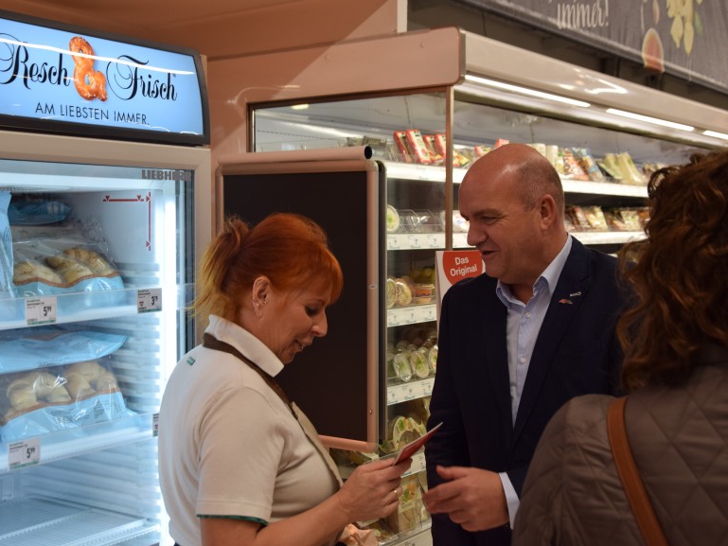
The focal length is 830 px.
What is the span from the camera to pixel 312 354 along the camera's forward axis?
3087mm

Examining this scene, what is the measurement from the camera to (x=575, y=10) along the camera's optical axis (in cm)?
472

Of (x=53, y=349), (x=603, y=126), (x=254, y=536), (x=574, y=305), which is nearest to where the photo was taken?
(x=254, y=536)

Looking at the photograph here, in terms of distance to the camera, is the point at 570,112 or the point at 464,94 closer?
the point at 464,94

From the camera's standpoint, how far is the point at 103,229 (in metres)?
2.93

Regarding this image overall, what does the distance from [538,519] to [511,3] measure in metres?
3.31

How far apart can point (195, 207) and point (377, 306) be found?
720mm

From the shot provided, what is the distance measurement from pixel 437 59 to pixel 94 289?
1.52m

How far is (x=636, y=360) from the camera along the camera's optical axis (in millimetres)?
1261

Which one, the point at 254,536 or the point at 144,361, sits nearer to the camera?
the point at 254,536

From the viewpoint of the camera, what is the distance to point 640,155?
6.48 m

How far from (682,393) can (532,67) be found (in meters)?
2.54

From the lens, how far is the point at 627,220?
610 cm

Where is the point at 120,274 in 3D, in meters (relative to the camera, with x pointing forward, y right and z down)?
(2.94, -0.87, 0.01)

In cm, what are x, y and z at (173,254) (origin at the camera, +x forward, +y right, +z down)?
(283, -66, -7)

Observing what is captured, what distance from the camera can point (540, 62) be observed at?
3.58 m

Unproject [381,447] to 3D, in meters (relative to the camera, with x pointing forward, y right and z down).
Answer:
(3.52, 0.08, 0.74)

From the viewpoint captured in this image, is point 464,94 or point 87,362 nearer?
point 87,362

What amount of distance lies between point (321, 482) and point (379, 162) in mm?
1343

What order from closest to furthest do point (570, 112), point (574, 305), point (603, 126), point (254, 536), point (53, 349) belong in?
point (254, 536), point (574, 305), point (53, 349), point (570, 112), point (603, 126)

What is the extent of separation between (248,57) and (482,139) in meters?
1.55

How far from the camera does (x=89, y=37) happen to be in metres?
2.44

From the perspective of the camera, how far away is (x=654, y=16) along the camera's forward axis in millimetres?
5661
